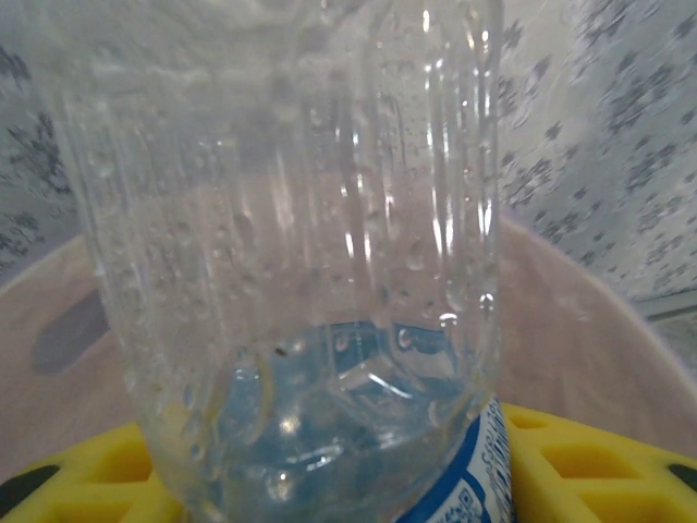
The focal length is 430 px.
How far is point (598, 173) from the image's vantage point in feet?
1.092

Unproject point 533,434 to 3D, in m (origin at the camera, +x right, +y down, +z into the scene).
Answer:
(0.030, 0.029, 0.071)

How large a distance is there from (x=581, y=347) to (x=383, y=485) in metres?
0.168

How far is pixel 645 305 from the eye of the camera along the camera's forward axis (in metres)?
0.549

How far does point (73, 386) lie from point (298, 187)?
5.94 inches

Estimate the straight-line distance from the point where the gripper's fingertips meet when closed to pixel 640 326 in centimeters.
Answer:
12.5

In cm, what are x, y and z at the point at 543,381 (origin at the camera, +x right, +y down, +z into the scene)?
(9.5, 6.0, 21.2)

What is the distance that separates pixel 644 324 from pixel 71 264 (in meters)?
0.223

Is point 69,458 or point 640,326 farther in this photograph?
point 640,326

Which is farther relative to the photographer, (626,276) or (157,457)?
(626,276)

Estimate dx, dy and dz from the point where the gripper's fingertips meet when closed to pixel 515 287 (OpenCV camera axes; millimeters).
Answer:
(74, -23, 105)

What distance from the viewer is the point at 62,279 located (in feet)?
0.552

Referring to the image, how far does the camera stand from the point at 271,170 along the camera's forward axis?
0.429 feet

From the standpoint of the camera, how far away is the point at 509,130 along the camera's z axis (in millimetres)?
273

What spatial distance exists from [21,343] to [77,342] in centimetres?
2.6

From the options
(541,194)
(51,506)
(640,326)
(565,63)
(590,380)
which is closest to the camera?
(51,506)

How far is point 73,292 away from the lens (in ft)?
0.575

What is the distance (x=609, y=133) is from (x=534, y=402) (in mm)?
202

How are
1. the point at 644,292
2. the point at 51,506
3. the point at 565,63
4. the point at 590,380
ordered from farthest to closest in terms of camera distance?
the point at 644,292 > the point at 565,63 > the point at 590,380 > the point at 51,506

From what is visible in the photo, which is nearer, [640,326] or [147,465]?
[147,465]

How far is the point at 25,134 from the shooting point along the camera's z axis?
0.194 metres

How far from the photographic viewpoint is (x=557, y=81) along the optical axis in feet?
0.829

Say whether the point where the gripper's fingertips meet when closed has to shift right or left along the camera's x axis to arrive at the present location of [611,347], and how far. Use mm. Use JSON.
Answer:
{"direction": "right", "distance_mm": 101}

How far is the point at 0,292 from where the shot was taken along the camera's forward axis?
0.496ft

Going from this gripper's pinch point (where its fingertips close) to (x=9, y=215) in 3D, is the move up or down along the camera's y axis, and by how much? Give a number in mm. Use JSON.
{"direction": "up", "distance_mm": 60}

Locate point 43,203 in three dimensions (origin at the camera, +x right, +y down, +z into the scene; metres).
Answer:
(-0.164, -0.031, 0.223)
